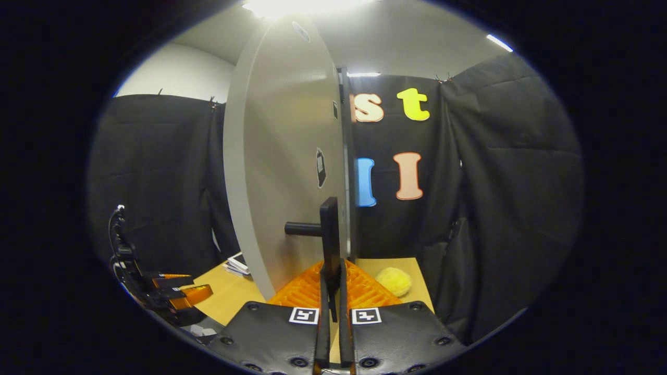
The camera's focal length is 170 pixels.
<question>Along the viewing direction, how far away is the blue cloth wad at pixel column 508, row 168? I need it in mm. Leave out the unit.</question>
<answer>blue cloth wad not found</answer>
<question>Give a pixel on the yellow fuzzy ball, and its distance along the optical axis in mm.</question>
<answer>column 394, row 281, 555 mm</answer>
